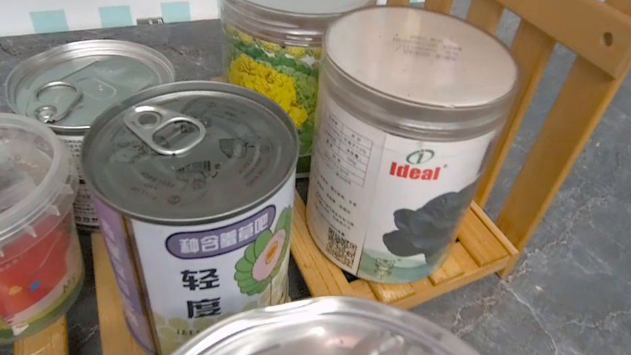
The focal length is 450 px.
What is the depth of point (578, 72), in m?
0.199
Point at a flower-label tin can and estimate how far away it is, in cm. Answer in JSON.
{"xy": [189, 152], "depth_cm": 15.9}
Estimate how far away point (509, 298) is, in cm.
25.5
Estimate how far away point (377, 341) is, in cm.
8.5
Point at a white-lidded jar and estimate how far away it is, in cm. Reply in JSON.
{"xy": [418, 76], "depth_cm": 17.5}
